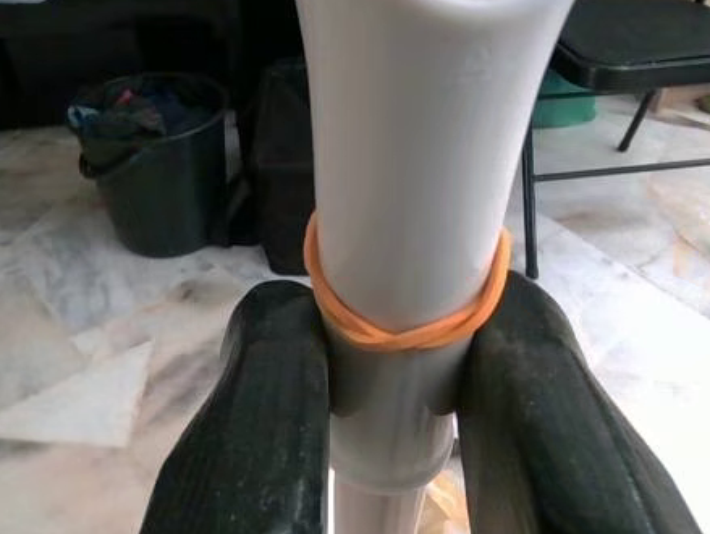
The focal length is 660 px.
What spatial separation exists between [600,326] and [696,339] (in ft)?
0.523

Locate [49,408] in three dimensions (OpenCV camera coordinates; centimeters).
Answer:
(-46.8, 21.6, 99.5)

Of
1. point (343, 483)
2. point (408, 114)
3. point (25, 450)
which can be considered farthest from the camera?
point (25, 450)

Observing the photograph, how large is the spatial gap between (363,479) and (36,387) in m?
1.058

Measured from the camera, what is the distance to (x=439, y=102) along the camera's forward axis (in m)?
0.060

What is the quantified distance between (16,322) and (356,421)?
1.199 meters

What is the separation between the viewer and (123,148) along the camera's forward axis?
1.107 meters

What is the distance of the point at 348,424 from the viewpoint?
0.310 feet

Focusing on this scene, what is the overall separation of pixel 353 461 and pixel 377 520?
2.3cm

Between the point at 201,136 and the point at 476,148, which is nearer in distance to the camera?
the point at 476,148

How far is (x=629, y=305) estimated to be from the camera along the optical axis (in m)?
1.200

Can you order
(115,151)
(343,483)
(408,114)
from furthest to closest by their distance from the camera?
(115,151)
(343,483)
(408,114)

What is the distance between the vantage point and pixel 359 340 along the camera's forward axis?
0.076 meters

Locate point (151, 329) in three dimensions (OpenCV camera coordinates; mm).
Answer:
(-351, 107, 1129)

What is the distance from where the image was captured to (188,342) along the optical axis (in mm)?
1107

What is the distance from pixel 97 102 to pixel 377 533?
3.991 feet

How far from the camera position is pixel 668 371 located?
42.59 inches

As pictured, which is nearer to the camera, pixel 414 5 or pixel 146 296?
pixel 414 5

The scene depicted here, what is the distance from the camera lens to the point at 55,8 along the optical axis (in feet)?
3.826

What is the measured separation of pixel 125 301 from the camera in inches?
46.40

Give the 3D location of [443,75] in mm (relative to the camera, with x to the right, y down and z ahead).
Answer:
(8, -17, 60)

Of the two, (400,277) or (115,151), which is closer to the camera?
(400,277)

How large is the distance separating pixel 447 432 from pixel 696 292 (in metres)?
1.289
